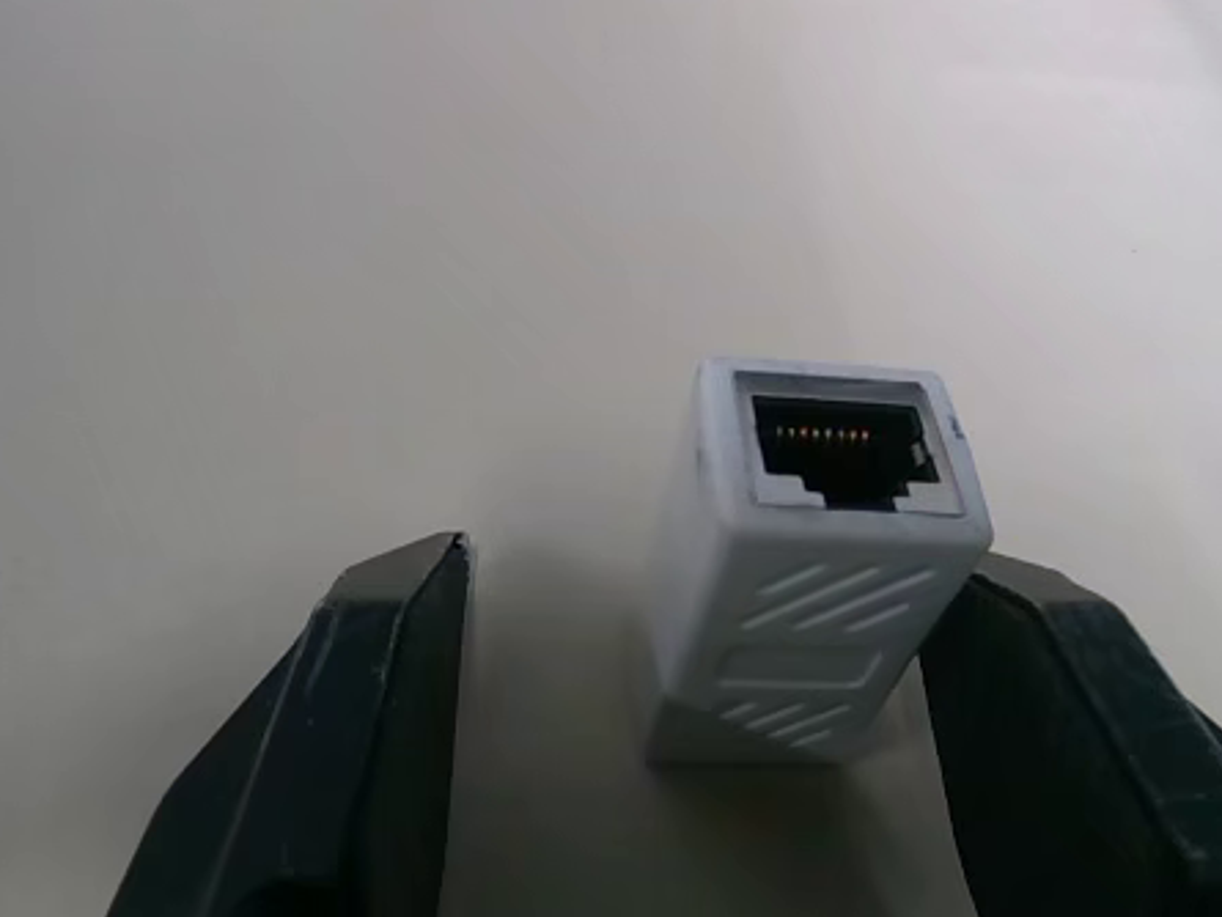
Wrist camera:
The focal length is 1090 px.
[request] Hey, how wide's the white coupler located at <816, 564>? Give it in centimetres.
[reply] Roughly 2.4 centimetres.
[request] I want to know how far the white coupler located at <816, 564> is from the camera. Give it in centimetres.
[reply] Roughly 8.2 centimetres.
